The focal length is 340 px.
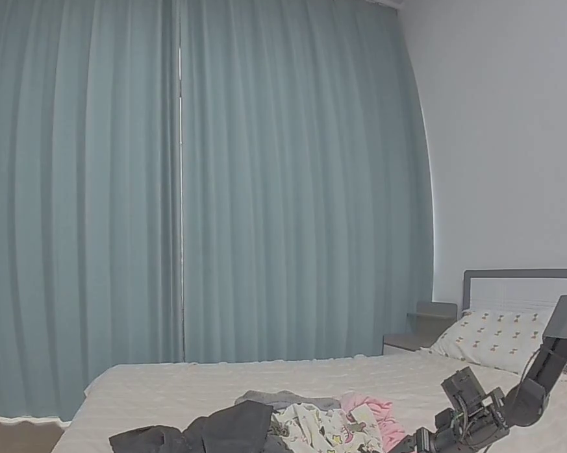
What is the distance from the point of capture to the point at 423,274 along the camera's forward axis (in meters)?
2.29

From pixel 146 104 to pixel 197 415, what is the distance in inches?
64.24

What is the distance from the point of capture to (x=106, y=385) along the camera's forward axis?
96.8cm

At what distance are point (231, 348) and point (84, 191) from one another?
1155 millimetres

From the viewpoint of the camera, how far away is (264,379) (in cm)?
119.2

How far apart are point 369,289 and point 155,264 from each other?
126.4 cm

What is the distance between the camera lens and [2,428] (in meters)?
1.16

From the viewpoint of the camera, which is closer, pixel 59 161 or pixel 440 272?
pixel 59 161

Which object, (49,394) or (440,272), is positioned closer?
(49,394)

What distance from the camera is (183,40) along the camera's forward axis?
192.2 centimetres

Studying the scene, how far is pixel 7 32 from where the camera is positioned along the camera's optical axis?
1558 millimetres

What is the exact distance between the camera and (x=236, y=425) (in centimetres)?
54.3

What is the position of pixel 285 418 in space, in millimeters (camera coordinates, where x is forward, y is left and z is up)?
(605, -20, -375)

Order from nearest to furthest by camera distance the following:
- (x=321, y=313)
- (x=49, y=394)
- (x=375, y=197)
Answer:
(x=49, y=394) → (x=321, y=313) → (x=375, y=197)

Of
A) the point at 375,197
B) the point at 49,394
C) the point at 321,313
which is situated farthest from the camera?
the point at 375,197

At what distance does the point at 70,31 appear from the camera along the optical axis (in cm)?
169.6

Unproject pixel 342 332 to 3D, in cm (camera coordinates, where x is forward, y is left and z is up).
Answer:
(194.6, -36.3, -60.1)

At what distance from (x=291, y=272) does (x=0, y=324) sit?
1.63 m

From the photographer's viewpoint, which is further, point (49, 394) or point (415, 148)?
point (415, 148)

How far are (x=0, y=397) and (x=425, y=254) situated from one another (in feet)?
9.09

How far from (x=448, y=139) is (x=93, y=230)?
2.22 metres

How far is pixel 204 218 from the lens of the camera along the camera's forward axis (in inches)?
69.60

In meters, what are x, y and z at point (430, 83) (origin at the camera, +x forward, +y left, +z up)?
(2.376, -1.047, 1.017)
